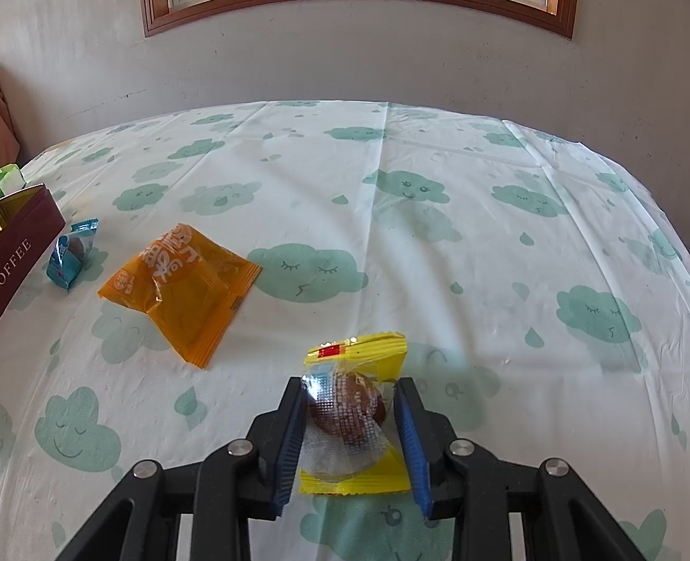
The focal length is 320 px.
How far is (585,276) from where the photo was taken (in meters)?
0.17

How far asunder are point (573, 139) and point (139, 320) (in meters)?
1.28

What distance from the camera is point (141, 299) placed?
129 millimetres

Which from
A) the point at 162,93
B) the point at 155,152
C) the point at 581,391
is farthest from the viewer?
the point at 162,93

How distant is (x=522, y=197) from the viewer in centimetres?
23.8

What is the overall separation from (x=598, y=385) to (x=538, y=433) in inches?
1.97

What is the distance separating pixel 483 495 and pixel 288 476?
50 mm

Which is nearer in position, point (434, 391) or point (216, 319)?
point (434, 391)

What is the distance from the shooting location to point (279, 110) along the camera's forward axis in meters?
0.39

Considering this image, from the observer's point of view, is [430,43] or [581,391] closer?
[581,391]

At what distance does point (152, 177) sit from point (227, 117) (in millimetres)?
174

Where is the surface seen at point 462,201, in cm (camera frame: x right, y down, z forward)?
(8.8, -6.0, 22.7)

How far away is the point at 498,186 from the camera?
248 millimetres

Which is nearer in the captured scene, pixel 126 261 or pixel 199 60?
pixel 126 261

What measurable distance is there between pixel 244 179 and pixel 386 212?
0.12 metres

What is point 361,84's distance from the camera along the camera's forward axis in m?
0.93

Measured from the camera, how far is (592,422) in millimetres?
108

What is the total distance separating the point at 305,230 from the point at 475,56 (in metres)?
0.99

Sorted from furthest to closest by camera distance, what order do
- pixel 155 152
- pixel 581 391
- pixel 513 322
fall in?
pixel 155 152 > pixel 513 322 > pixel 581 391

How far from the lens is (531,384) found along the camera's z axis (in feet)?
0.41

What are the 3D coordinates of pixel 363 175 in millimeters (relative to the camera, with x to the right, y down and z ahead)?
(15, -85, 250)

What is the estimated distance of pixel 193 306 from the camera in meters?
0.14

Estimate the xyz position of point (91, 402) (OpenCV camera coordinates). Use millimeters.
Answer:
(-128, 58, 116)
